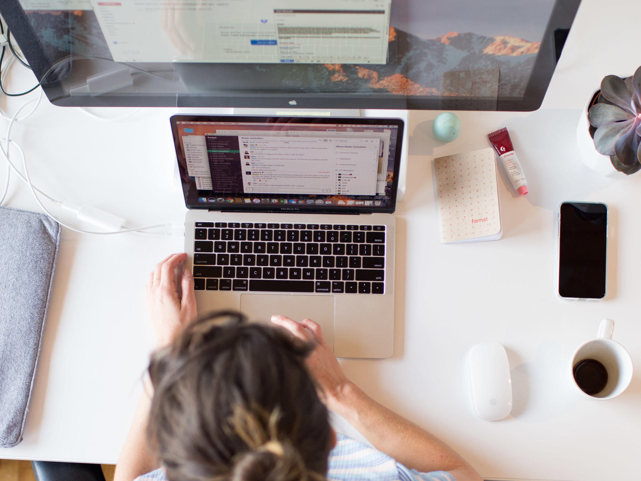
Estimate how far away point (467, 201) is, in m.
0.998
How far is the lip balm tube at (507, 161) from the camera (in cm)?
100.9
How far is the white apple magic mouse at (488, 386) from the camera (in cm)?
94.2
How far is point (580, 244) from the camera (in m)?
0.987
